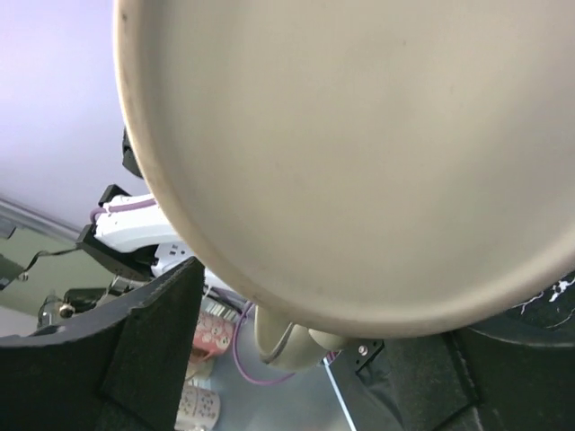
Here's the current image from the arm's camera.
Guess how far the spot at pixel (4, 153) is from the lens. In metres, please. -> 0.662
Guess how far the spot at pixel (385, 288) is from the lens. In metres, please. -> 0.079
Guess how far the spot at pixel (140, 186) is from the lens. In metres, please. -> 0.741
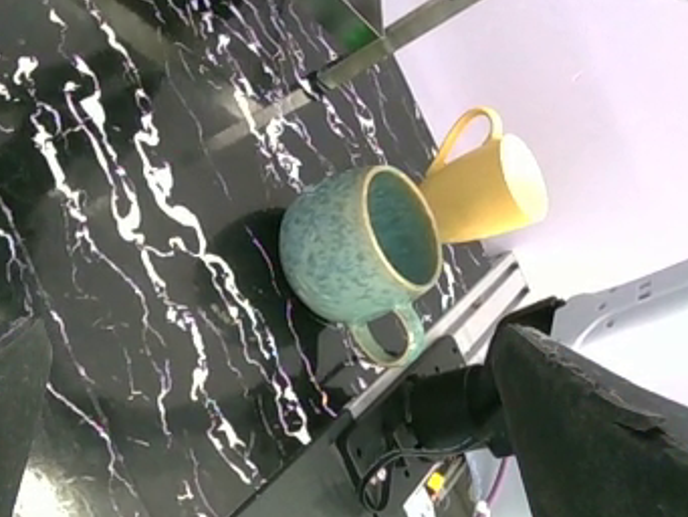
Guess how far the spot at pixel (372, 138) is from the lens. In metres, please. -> 0.730
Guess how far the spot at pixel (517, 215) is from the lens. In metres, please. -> 0.687
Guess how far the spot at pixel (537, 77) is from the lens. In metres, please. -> 0.821
